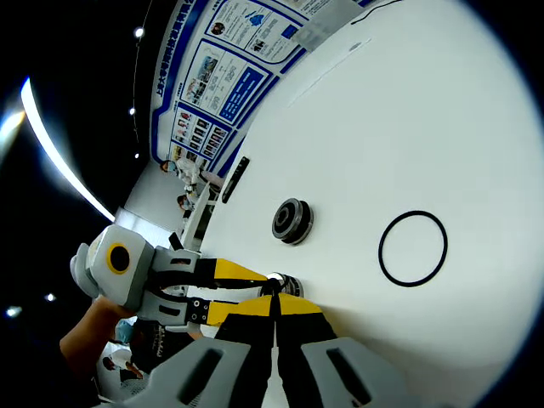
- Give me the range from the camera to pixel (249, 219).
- about 30.8 centimetres
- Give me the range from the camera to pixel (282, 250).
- about 18.5 centimetres
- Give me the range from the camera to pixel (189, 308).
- about 12.3 centimetres
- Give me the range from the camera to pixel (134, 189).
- about 340.1 centimetres
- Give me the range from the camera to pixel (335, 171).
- about 16.6 centimetres
